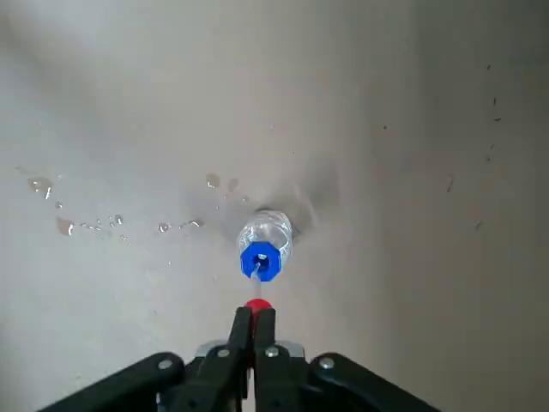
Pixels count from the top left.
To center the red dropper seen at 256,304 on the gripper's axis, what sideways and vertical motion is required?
Left 0.0 cm, up 1.1 cm

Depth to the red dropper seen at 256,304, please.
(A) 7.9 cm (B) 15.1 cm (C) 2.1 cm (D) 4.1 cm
(B)

